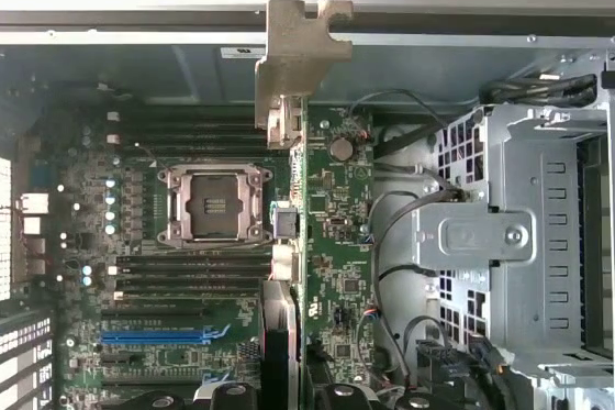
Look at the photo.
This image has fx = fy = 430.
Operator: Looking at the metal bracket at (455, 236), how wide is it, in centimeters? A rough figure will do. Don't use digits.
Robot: five centimetres
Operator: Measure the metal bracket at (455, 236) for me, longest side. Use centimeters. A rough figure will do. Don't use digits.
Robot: nine centimetres
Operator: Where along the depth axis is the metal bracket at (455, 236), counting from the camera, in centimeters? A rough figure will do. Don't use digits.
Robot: thirty-one centimetres
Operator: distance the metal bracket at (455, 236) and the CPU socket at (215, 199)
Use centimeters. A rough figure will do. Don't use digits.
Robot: twenty centimetres
